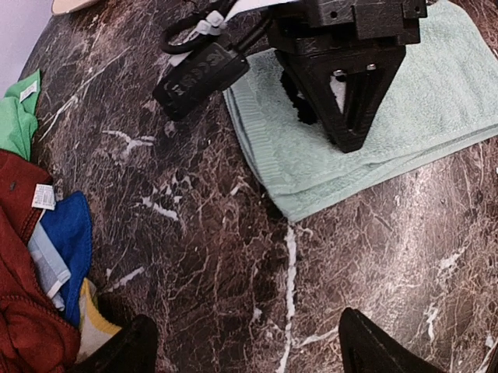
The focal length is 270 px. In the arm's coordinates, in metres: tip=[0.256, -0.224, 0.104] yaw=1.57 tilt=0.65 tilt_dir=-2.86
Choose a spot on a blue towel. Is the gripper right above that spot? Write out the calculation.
Blue towel: pixel (66, 224)
Going straight down, the gripper lands at: (275, 287)
Error right in the image ≈ -0.202 m
Error up in the image ≈ 0.046 m
Image right, in the arm's axes = (cos(yaw), sin(yaw)) = (cos(1.57), sin(1.57)) = (0.001, 1.000)
Image up, in the arm's axes = (-sin(yaw), cos(yaw)) = (-1.000, 0.001)
Move = error right * image right + error up * image up = -0.202 * (0.001, 1.000) + 0.046 * (-1.000, 0.001) = (-0.046, -0.202) m
Target = tip + move = (0.256, -0.224) + (-0.046, -0.202) = (0.210, -0.426) m
Distance to move = sqrt((-0.046)^2 + (-0.202)^2) = 0.207 m
Lined up (within 0.02 m)? 0.207 >= 0.02, so no
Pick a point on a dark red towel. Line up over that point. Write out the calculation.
Dark red towel: pixel (39, 342)
Going straight down, the gripper lands at: (275, 287)
Error right in the image ≈ -0.194 m
Error up in the image ≈ -0.063 m
Image right, in the arm's axes = (cos(yaw), sin(yaw)) = (cos(1.57), sin(1.57)) = (0.001, 1.000)
Image up, in the arm's axes = (-sin(yaw), cos(yaw)) = (-1.000, 0.001)
Move = error right * image right + error up * image up = -0.194 * (0.001, 1.000) + (-0.063) * (-1.000, 0.001) = (0.063, -0.194) m
Target = tip + move = (0.256, -0.224) + (0.063, -0.194) = (0.319, -0.418) m
Distance to move = sqrt(0.063^2 + (-0.194)^2) = 0.204 m
Lined up to begin with (within 0.02 m)? 0.204 >= 0.02, so no
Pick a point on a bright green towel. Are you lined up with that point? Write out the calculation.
Bright green towel: pixel (18, 120)
Going straight down, the gripper lands at: (275, 287)
Error right in the image ≈ -0.326 m
Error up in the image ≈ 0.182 m
Image right, in the arm's axes = (cos(yaw), sin(yaw)) = (cos(1.57), sin(1.57)) = (0.001, 1.000)
Image up, in the arm's axes = (-sin(yaw), cos(yaw)) = (-1.000, 0.001)
Move = error right * image right + error up * image up = -0.326 * (0.001, 1.000) + 0.182 * (-1.000, 0.001) = (-0.182, -0.326) m
Target = tip + move = (0.256, -0.224) + (-0.182, -0.326) = (0.074, -0.550) m
Distance to move = sqrt((-0.182)^2 + (-0.326)^2) = 0.373 m
Lined up (within 0.02 m)? 0.373 >= 0.02, so no
